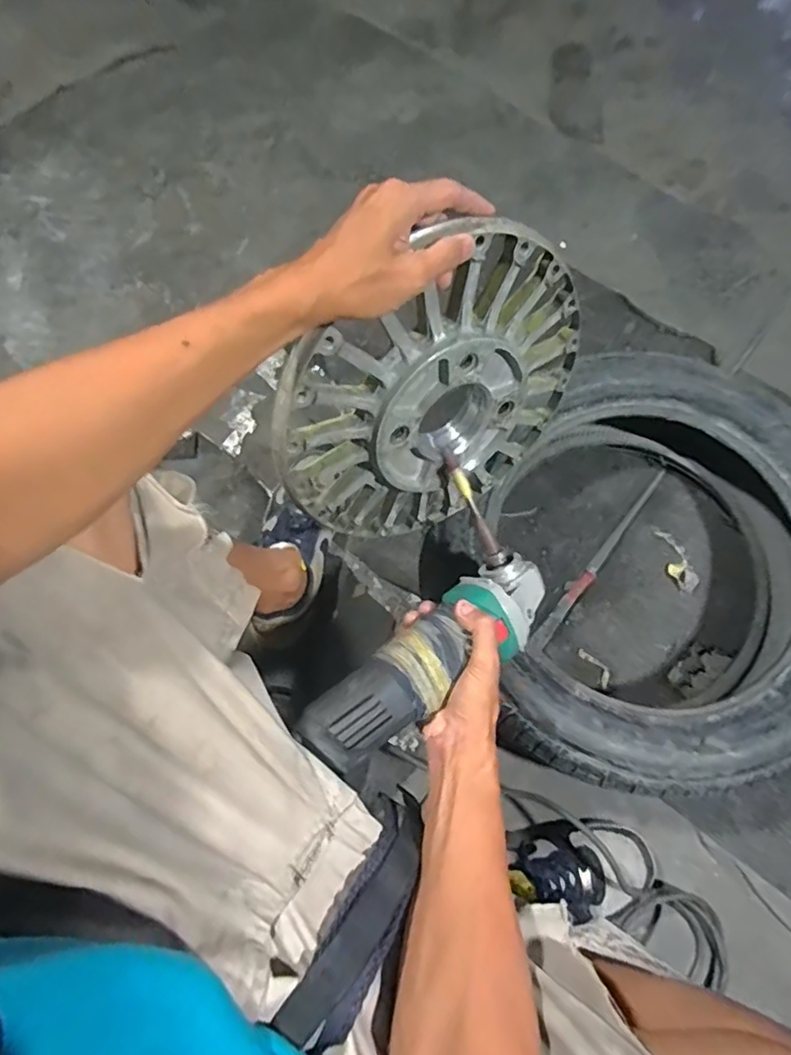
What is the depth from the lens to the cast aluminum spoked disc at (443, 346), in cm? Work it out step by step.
Opposite edges: (297, 506), (561, 256)
Actual span across the line of sight ≈ 32.8 cm
Span in the image = √((561 − 297)² + (506 − 256)²) = 364 px
Focal length ≈ 580 px
Depth = focal length × actual span / span in the image = 580 × 32.8 / 364 = 52.3 cm
